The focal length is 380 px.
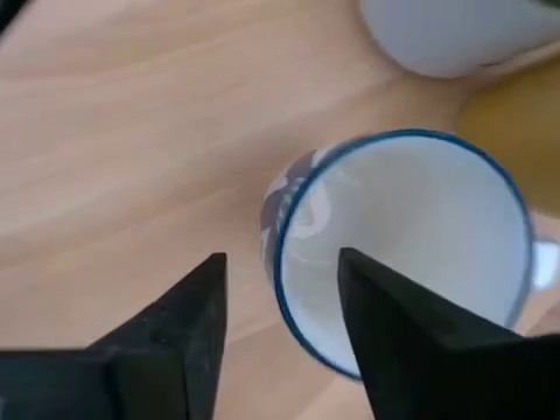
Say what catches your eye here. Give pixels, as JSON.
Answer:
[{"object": "patterned mug", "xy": [271, 233]}]

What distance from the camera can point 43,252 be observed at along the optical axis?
0.204 m

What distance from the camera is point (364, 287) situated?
91mm

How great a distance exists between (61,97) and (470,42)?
20.4cm

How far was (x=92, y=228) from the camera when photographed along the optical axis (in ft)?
0.682

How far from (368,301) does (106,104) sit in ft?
0.590

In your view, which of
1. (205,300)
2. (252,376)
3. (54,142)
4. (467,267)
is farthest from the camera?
(252,376)

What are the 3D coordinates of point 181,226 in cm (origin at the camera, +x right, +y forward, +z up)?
(-5.8, 21.7, -1.0)

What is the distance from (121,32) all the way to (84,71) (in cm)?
3.0

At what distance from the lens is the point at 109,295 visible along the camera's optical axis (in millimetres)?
213

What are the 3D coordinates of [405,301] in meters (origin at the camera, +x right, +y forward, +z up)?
(0.024, 0.076, -0.018)

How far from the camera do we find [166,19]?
0.200 meters

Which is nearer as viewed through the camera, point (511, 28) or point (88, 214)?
point (511, 28)

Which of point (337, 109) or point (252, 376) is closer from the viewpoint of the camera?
point (337, 109)

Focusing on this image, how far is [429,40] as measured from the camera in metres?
0.183

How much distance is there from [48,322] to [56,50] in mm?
155

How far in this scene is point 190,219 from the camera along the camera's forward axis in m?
0.217

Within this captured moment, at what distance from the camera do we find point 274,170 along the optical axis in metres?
0.220
